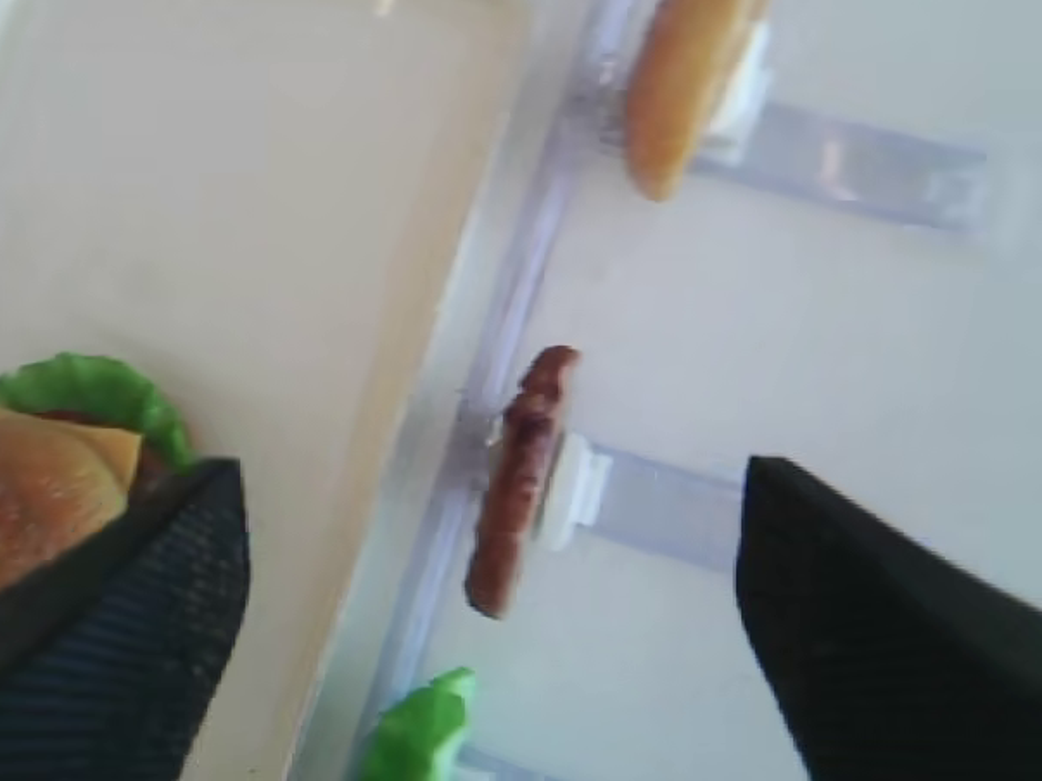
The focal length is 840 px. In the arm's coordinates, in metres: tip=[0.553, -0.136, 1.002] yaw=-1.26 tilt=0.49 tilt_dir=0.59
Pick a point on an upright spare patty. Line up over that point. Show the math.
Upright spare patty: at (515, 479)
Going straight down, the gripper lands at: (553, 465)
Gap right in the picture: about -0.010 m
Gap up in the picture: about -0.004 m
Picture right, in the arm's axes = (cos(yaw), sin(yaw)) = (cos(-1.26), sin(-1.26)) = (0.306, -0.952)
Picture up, in the arm's axes = (-sin(yaw), cos(yaw)) = (0.952, 0.306)
Move = gap right * picture right + gap up * picture up = -0.010 * (0.306, -0.952) + (-0.004) * (0.952, 0.306) = (-0.007, 0.008) m
Goal = tip + move = (0.553, -0.136) + (-0.007, 0.008) = (0.546, -0.128) m
Distance to move = sqrt((-0.007)^2 + 0.008^2) = 0.011 m
Lined up to begin with (within 0.02 m)? 0.011 < 0.02, so yes
